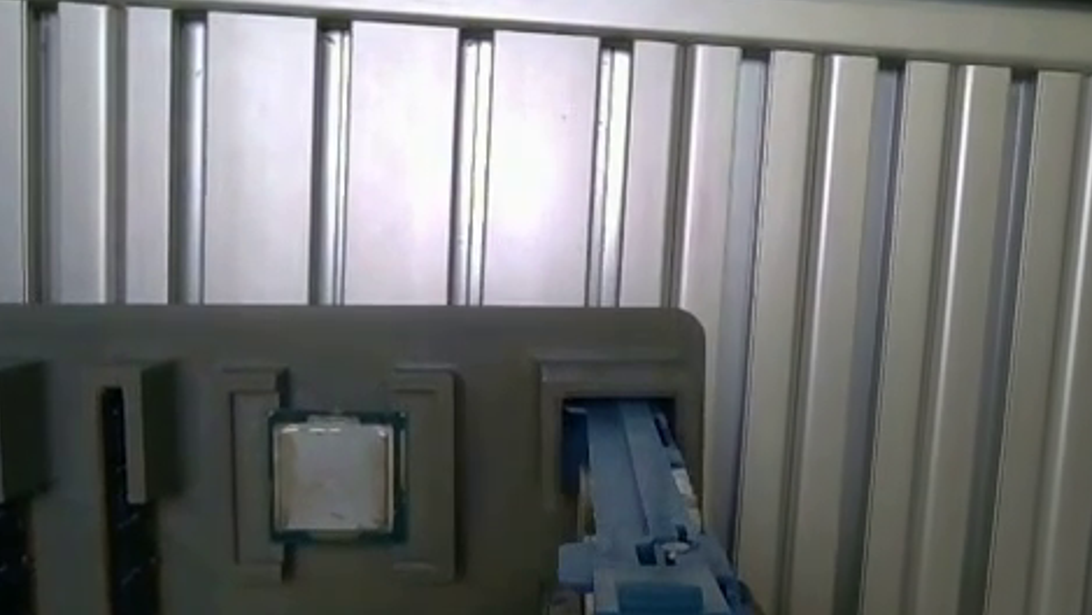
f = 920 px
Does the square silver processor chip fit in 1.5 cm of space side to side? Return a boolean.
false

